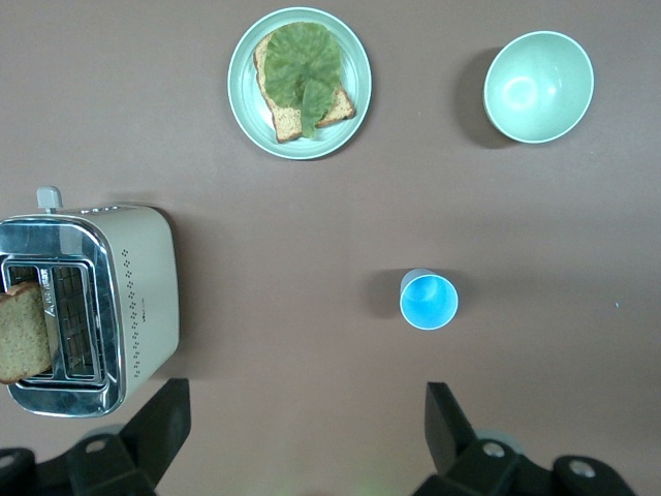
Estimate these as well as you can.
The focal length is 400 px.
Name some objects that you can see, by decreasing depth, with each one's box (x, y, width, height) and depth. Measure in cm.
- blue cup: [400, 269, 59, 62]; 59.5 cm
- mint green plate: [227, 7, 145, 153]; 56.7 cm
- bread slice: [253, 33, 102, 111]; 55.8 cm
- mint green bowl: [483, 31, 111, 113]; 54.8 cm
- green lettuce leaf: [264, 23, 77, 114]; 53.6 cm
- bread slice: [0, 282, 51, 102]; 45.8 cm
- silver toaster: [0, 186, 179, 231]; 45.3 cm

